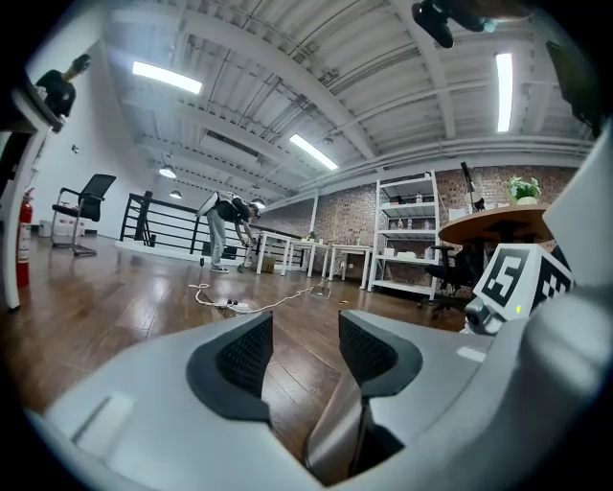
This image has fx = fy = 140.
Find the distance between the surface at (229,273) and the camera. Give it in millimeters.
1963 millimeters
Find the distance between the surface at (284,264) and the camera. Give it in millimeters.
2765 millimeters
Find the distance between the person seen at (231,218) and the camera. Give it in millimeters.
1992 millimeters
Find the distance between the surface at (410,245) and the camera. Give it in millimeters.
2420 millimeters
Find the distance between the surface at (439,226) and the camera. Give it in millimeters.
1618 millimeters
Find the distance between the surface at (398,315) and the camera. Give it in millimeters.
1133 millimeters
